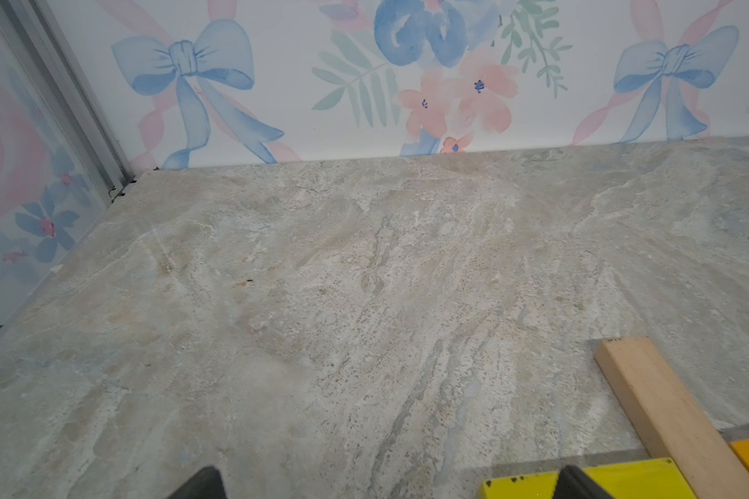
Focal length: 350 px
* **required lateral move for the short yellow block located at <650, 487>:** right
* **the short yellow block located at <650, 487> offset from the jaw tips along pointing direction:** 3.3 cm
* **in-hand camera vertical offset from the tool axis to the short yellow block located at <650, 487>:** 5.2 cm down
